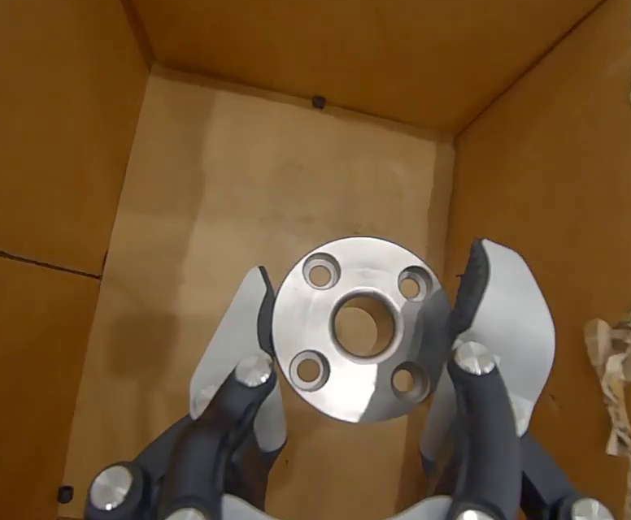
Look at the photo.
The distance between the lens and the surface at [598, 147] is 0.15 metres.
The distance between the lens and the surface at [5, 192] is 0.14 metres.
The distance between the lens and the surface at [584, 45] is 0.16 metres.
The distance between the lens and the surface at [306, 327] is 0.12 metres.
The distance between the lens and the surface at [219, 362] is 0.10 metres.
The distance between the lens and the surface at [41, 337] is 0.18 metres.
